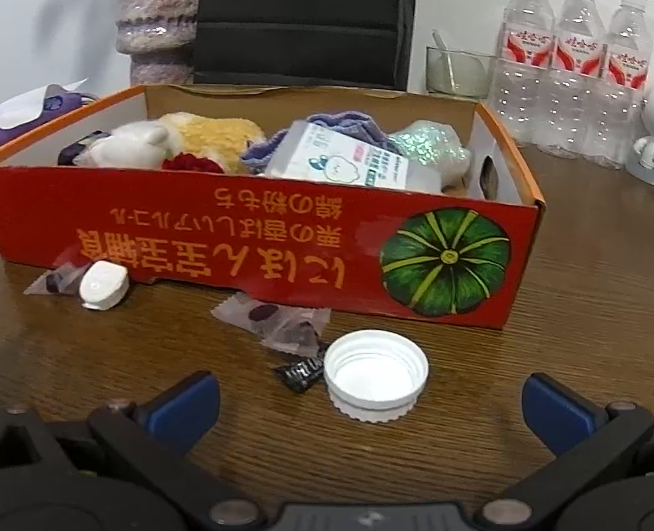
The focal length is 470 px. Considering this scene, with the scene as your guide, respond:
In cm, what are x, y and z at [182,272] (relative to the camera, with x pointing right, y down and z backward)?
(-7.6, 0.3, -23.8)

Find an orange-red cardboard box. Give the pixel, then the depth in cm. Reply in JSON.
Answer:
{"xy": [259, 241], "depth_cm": 21.8}

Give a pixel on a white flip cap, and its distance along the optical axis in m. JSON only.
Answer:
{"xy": [102, 286], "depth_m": 0.228}

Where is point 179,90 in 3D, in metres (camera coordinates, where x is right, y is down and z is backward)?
(-0.146, -0.168, -0.413)

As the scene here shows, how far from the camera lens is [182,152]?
31.1 centimetres

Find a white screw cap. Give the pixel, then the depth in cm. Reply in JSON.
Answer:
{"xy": [376, 375], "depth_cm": 17.5}

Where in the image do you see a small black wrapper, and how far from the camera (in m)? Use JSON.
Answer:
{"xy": [299, 373], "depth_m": 0.187}

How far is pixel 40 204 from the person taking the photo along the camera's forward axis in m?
0.23

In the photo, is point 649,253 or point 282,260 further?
point 649,253

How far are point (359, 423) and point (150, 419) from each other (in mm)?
98

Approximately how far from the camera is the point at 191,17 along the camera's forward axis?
1.745 feet

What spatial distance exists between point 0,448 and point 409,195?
0.17 meters

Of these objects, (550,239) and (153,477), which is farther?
(550,239)

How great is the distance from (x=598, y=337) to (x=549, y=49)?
0.39 meters

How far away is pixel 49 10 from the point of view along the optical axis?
0.68m

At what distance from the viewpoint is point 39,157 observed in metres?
0.29

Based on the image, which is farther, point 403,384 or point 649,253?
point 649,253

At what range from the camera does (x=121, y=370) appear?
193 mm

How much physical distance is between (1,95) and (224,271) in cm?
97.6

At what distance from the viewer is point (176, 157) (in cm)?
28.3

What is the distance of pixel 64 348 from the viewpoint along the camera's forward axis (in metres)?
0.20
